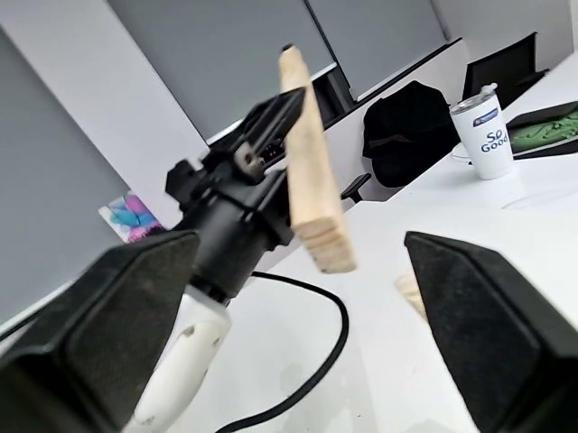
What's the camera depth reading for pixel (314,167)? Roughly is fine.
In camera coordinates, pixel (314,167) has a depth of 0.15 metres.
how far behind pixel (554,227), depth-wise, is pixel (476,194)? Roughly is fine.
The offset in depth of pixel (476,194) relative to pixel (554,227) is 0.19 metres.
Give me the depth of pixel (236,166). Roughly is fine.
The camera's distance to pixel (236,166) comes out to 0.14 metres.
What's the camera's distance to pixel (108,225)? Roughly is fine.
In this image, the depth of pixel (108,225) is roughly 1.50 metres.
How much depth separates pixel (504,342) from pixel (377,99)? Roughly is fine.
The range offset of pixel (377,99) beyond pixel (504,342) is 1.86 metres.
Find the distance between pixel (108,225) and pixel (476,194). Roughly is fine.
Pixel (476,194) lies at a distance from pixel (108,225) of about 1.67 metres.
